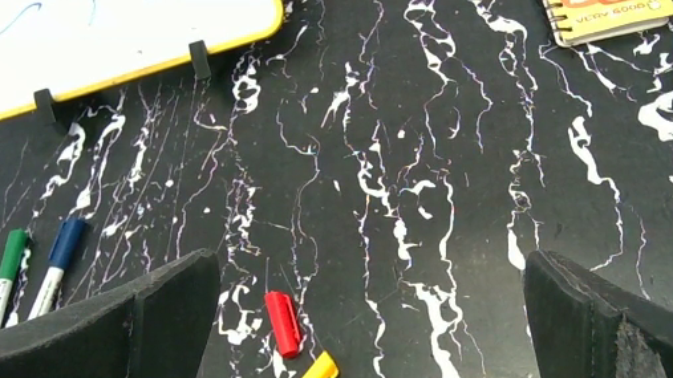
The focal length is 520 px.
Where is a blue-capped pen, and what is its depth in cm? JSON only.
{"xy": [72, 228], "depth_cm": 39.8}
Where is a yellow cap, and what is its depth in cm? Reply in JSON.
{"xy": [320, 376], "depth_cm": 29.7}
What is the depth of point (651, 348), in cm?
7.9
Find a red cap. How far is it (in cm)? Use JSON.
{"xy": [279, 303], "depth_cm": 32.6}
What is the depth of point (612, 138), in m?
0.334
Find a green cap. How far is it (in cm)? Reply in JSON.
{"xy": [16, 243], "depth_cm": 40.7}
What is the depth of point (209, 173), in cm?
40.5
